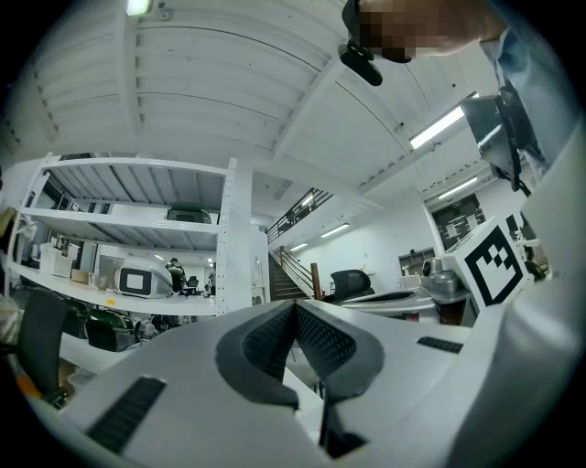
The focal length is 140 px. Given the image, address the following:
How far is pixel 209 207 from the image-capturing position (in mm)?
1220

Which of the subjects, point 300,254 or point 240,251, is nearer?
point 240,251

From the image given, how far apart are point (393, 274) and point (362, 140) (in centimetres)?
307.3

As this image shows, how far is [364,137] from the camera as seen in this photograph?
161.0cm

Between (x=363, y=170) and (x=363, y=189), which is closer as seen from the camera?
(x=363, y=170)

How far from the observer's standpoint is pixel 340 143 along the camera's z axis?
1721mm

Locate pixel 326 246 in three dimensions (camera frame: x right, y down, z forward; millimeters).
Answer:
(1205, 440, 4791)

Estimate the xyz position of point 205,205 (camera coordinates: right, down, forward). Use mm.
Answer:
(-829, -276, 1180)

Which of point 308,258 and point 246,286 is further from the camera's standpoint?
point 308,258

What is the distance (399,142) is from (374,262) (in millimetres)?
2912

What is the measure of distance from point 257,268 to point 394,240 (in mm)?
3435

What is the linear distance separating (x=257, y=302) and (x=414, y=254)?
12.513ft

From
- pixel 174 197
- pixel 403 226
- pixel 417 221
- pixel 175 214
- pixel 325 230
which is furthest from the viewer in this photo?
pixel 325 230

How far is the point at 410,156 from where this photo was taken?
1769mm

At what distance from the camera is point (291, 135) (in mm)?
1428

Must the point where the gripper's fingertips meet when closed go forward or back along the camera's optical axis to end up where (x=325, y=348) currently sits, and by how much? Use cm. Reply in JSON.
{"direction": "back", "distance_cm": 4.0}

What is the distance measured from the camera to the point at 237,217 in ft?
4.023

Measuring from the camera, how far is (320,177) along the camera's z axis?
7.248 ft

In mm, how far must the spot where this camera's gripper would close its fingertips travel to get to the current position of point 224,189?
873

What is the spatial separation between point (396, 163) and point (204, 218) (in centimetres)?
302.3

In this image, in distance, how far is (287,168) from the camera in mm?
1884

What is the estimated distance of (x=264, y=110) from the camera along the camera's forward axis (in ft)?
4.041

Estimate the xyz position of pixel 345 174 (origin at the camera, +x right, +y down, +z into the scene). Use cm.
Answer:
(98.7, -111.4, 234.9)

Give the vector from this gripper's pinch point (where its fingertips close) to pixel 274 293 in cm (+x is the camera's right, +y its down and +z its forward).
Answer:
(-43.8, 137.2, 299.6)

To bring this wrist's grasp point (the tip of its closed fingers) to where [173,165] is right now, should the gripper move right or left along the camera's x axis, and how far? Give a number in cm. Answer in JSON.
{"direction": "left", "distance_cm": 76.4}

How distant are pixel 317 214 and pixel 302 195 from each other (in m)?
1.411

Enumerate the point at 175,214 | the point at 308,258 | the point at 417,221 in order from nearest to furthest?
the point at 175,214
the point at 417,221
the point at 308,258
